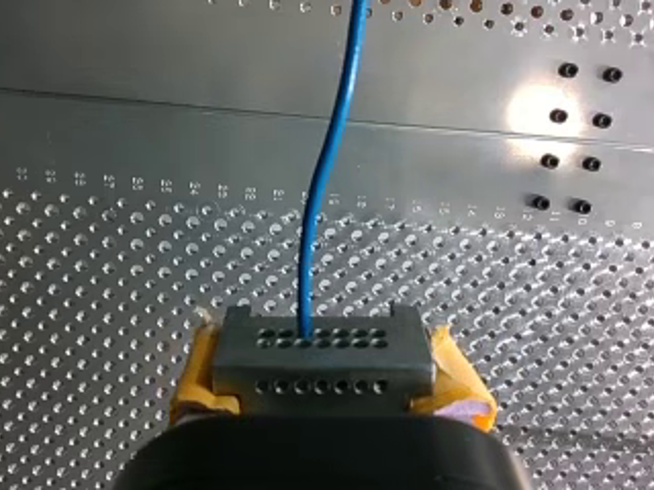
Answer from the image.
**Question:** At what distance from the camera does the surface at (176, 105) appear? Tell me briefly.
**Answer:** Around 42.0cm.

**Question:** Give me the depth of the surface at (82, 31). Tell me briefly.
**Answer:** The depth is 40.4cm.

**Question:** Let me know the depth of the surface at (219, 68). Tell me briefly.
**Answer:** Roughly 41.3cm.

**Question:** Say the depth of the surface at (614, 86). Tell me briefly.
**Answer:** Around 42.5cm.

